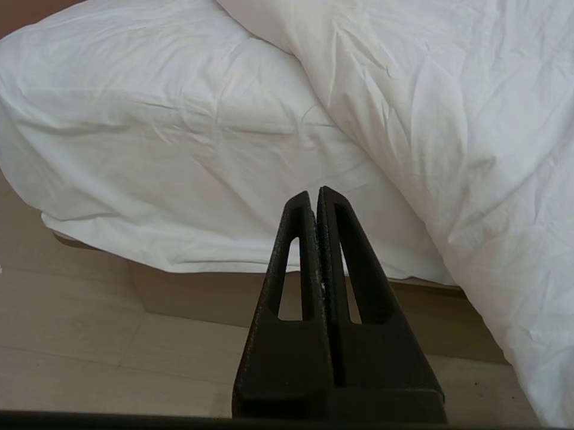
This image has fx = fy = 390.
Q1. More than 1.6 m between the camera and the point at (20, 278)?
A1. Nope.

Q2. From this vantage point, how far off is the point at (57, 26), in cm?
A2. 58.8 cm.

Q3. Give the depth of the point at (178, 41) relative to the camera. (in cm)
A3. 53.4 cm.

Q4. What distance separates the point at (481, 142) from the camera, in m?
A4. 0.355 m.

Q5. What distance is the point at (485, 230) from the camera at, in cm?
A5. 35.6 cm.

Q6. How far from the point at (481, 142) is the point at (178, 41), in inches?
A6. 16.1 in.

